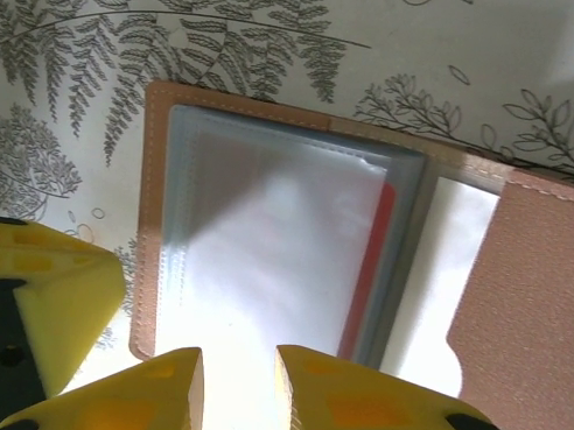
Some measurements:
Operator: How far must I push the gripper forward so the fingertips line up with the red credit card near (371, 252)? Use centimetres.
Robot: Around 2.0 cm.
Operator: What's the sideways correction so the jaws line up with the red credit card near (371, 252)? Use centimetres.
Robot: Right by 3.1 cm.
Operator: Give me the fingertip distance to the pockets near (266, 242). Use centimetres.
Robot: Around 3.6 cm.
